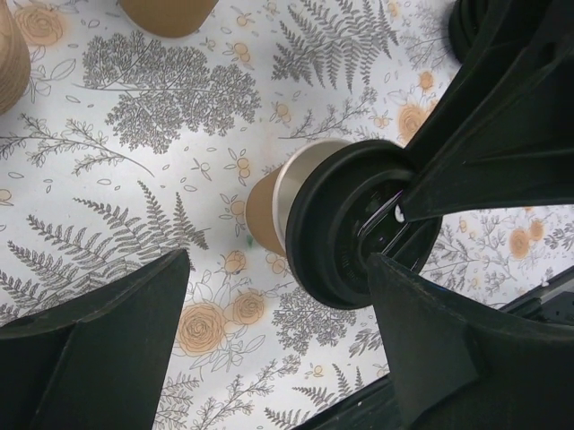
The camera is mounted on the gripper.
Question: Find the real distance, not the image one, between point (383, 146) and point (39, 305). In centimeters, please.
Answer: Somewhere around 23.4 centimeters.

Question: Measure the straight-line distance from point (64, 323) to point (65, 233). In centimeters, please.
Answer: Around 19.1 centimeters, point to point.

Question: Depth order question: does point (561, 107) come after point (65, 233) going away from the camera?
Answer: nope

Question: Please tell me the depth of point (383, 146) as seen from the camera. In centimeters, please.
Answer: Close to 16.7 centimeters.

